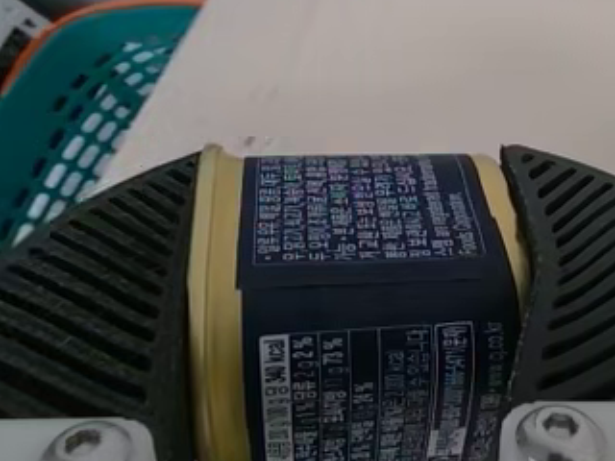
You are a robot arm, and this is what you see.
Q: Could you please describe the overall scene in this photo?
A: A dark blue can with gold-coloured ends and Korean printing lies between two black, ridged gripper fingers. Behind it is a pale, plain surface, and a teal perforated basket with an orange rim is at the upper left. Metal bolts on light-coloured mounts are visible at the bottom corners.
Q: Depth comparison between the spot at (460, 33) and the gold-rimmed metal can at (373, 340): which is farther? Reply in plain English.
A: My answer is the spot at (460, 33).
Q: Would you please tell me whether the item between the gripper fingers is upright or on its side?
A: It appears on its side in this view, with its gold ends facing left and right.
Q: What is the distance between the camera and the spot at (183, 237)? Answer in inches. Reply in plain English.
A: 4.0 in or so.
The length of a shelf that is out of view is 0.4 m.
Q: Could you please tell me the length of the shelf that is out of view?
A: 0.4 m
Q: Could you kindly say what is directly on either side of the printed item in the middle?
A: A black, ridged gripper finger is next to it on each side.
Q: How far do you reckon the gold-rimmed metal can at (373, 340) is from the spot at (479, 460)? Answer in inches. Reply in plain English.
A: Roughly 1.0 in in a straight line.
